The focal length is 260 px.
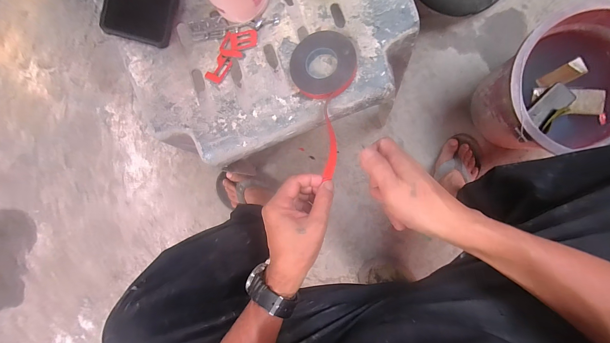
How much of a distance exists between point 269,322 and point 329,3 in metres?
0.397

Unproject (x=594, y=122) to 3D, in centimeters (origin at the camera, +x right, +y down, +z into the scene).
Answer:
(58.0, -9.9, 51.9)

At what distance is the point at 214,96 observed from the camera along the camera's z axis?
34.9 cm

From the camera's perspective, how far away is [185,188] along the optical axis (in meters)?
0.760

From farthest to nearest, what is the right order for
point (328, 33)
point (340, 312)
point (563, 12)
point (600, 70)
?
point (600, 70) → point (563, 12) → point (340, 312) → point (328, 33)

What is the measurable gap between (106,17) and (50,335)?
1.037 meters

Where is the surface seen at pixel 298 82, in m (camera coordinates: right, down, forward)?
(-0.008, -0.112, 0.325)

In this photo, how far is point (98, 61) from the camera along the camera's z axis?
0.781m

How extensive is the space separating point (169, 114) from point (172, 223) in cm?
53.6

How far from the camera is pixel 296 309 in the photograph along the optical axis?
0.368 m

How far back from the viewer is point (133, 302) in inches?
12.04

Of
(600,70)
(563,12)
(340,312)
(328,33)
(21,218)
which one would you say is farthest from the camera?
(21,218)

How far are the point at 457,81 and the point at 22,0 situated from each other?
128.7 centimetres

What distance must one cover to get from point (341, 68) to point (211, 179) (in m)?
0.553

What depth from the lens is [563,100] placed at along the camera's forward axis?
1.685 feet

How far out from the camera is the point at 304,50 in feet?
1.073

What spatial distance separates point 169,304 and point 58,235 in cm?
77.2

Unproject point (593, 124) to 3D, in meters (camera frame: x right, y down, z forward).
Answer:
(0.575, -0.093, 0.518)

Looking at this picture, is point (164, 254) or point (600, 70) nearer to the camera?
point (164, 254)

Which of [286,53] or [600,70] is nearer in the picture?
[286,53]

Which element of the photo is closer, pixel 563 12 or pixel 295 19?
pixel 295 19

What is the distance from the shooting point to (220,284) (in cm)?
35.2

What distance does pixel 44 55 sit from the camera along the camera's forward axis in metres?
0.784
